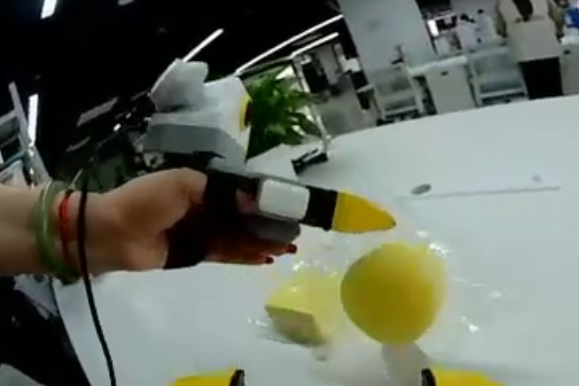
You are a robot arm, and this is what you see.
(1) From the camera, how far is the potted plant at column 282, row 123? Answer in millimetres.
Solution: The camera is 818mm from the potted plant at column 282, row 123.
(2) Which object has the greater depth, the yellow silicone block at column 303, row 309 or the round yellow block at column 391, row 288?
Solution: That's the yellow silicone block.
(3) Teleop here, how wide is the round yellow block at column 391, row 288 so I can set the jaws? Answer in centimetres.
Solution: I'd put it at 7.7cm.
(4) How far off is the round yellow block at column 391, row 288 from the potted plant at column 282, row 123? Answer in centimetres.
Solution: 67.4cm
